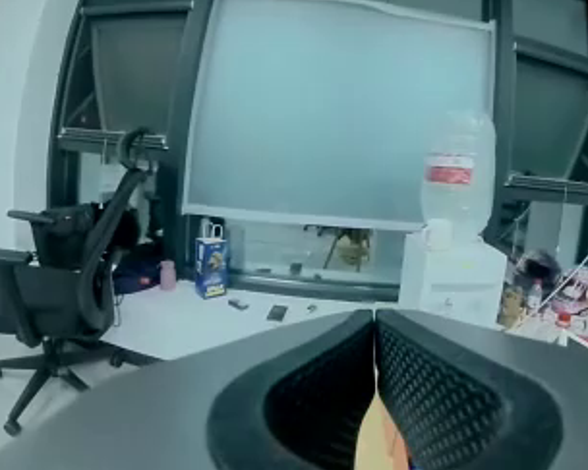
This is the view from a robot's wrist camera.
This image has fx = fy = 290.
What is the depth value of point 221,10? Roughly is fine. about 1.35m
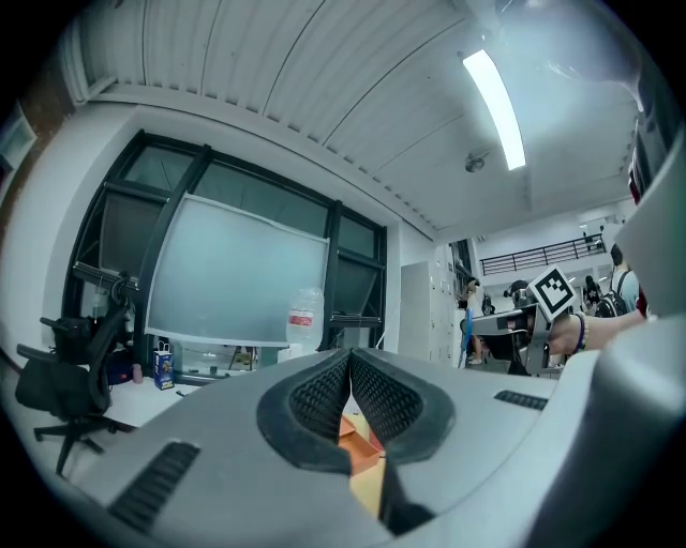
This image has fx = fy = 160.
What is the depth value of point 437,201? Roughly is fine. about 2.22m
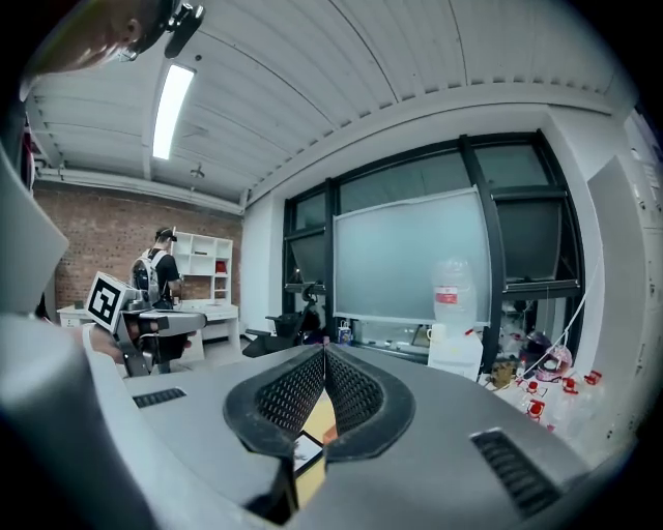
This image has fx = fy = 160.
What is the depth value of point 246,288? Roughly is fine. about 2.71m
